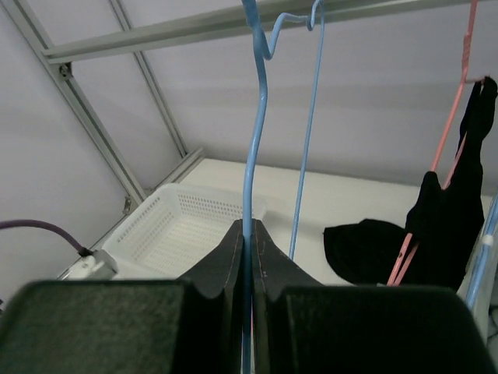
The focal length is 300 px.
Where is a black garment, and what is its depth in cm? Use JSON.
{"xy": [459, 221], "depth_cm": 38.8}
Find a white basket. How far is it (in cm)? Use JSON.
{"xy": [182, 221], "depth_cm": 86.9}
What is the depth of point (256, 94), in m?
0.871
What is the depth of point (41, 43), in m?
0.647
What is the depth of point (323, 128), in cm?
83.2
